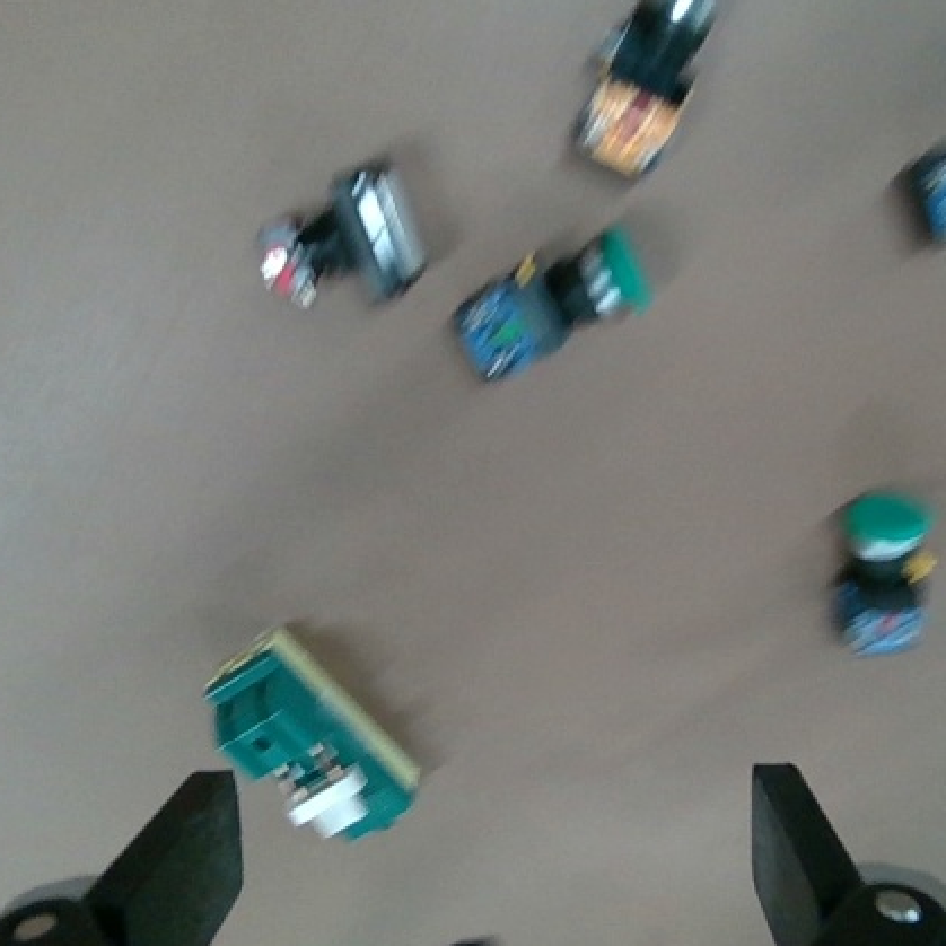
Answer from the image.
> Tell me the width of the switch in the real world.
5.4 cm.
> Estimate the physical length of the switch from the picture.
12.3 cm.
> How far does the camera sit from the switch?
42.5 cm.
